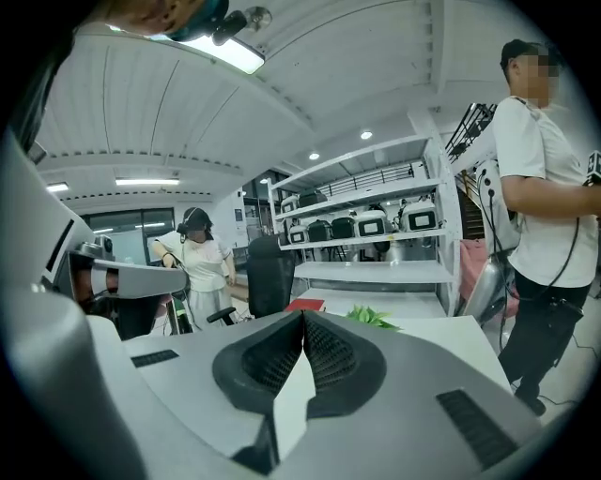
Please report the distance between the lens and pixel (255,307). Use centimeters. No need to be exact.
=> about 106 cm
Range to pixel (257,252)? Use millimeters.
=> about 1099 mm
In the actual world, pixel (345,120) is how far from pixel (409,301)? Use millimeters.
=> about 2712 mm
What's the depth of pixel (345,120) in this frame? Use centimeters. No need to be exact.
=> about 176 cm
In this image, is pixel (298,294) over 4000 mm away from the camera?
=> no
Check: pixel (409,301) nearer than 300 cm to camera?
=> yes
